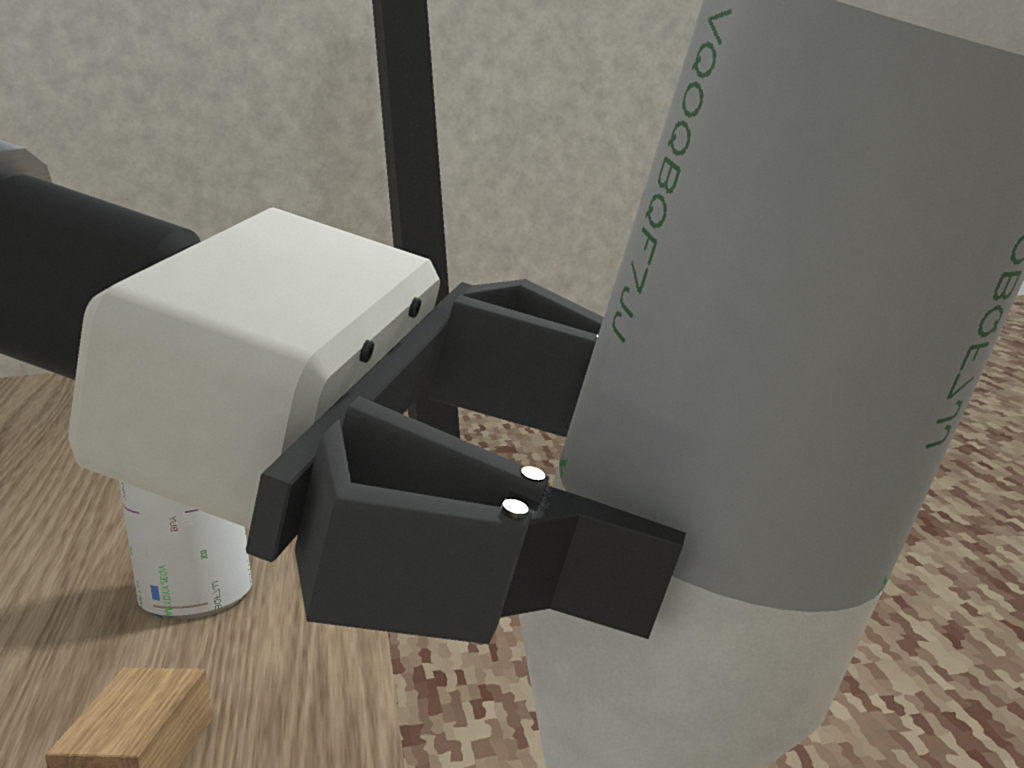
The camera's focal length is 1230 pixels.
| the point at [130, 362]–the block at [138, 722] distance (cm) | 52.2 |
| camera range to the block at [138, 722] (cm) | 70.6 |
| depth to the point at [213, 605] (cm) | 91.7 |
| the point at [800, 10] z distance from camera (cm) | 20.6 |
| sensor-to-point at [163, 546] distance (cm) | 89.7 |
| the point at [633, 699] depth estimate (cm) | 25.2 |
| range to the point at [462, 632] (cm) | 22.4 |
